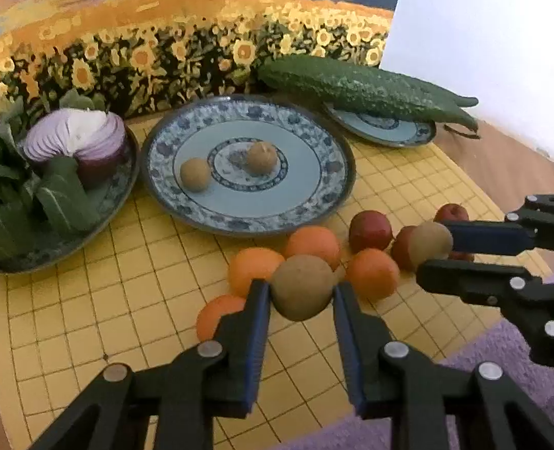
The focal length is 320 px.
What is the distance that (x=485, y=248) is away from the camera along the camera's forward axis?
140 mm

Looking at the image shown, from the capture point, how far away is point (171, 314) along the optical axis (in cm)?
17.5

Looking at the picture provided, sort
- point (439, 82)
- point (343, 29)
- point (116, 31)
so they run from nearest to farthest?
point (116, 31), point (343, 29), point (439, 82)

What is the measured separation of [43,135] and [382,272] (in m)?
0.26

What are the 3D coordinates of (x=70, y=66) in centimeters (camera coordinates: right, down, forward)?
(-19.5, -14.2, 21.7)

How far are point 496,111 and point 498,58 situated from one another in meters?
0.09

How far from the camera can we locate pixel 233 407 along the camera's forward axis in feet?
0.23

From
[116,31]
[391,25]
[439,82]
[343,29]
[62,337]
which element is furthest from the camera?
[439,82]

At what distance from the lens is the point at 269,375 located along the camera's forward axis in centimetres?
16.0

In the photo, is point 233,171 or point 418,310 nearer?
point 418,310

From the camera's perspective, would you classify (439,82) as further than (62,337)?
Yes

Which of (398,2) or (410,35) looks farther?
(410,35)

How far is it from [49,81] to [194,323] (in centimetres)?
25.5

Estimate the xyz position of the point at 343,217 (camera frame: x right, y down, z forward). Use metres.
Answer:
(0.051, -0.005, 0.238)

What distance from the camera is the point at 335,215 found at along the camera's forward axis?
9.40 inches

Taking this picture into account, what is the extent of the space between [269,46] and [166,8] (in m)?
0.13

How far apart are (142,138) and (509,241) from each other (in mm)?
295

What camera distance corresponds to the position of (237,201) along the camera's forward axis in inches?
8.98

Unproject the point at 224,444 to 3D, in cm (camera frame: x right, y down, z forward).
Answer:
(-2.9, 11.4, 13.3)

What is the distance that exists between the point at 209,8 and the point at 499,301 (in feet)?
1.06

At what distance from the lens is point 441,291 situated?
13.0cm

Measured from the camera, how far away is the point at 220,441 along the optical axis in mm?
134

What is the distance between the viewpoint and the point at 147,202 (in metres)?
0.22
